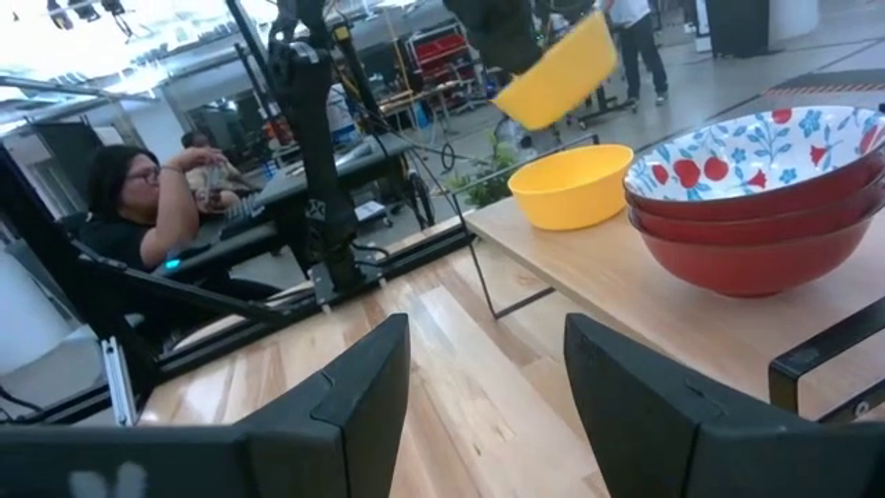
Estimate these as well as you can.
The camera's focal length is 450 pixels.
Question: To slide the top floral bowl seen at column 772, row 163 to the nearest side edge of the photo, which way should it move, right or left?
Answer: right

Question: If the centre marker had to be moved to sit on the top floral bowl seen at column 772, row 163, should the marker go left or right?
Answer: right

